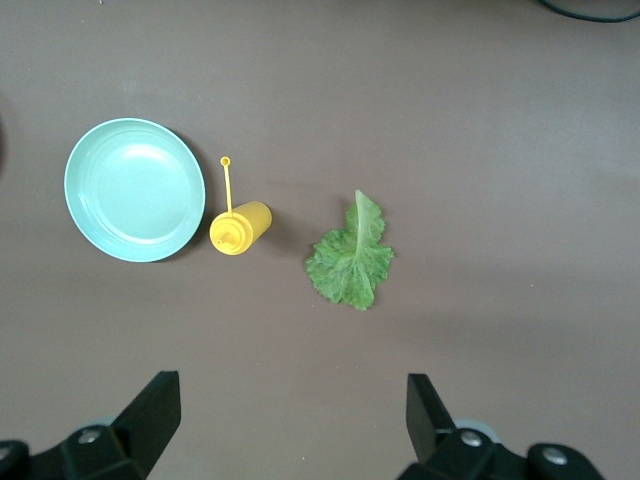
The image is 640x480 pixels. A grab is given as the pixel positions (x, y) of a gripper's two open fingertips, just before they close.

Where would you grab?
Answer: [[211, 205], [259, 257]]

